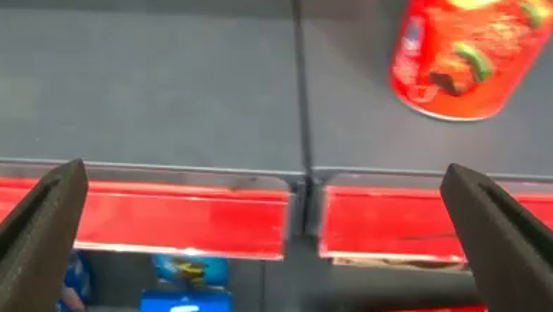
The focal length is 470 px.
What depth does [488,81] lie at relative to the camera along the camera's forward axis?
24.1 cm

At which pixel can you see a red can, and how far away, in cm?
(487,21), 22.1 cm

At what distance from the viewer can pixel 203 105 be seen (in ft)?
0.85

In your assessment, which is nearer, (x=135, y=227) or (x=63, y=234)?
(x=63, y=234)

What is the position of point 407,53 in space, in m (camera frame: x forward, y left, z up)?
(0.252, -0.067, 0.053)

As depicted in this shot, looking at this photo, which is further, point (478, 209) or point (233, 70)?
point (233, 70)

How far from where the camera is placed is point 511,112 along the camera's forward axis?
0.27 metres

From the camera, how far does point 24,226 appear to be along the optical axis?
0.296ft

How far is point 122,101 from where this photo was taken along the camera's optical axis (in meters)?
0.26

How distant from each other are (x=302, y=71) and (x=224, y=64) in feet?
0.15

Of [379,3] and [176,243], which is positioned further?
[379,3]

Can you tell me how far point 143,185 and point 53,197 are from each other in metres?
0.13

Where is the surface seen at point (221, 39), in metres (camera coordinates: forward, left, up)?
(0.301, 0.036, 0.075)

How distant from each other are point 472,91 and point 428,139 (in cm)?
3.1

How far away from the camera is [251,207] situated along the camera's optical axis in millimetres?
231

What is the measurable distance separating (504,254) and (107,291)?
567 mm

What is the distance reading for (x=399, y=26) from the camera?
318 millimetres

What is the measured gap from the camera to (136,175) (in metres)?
0.23
